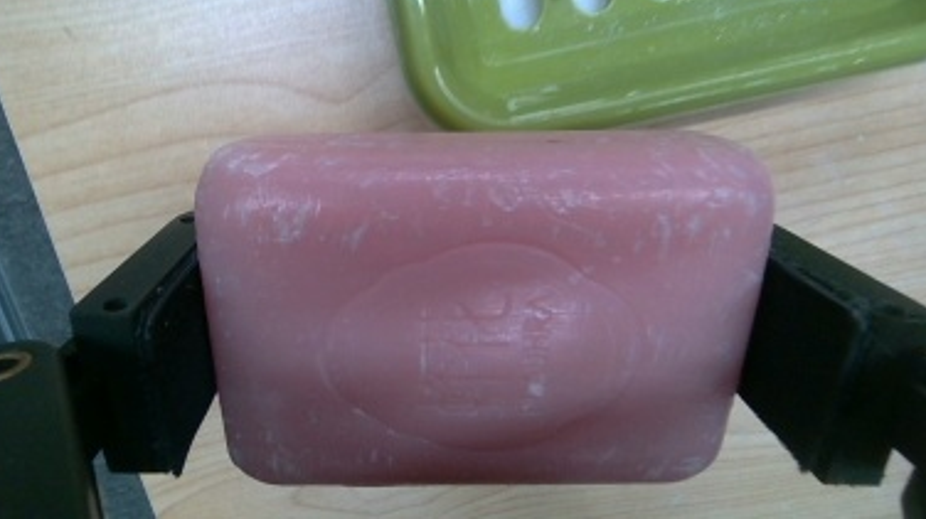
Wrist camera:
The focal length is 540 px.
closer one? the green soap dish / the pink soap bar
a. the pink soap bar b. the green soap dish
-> a
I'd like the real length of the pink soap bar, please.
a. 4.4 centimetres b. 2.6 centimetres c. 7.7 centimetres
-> c
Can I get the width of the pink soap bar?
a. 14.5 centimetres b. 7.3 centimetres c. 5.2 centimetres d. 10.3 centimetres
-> c
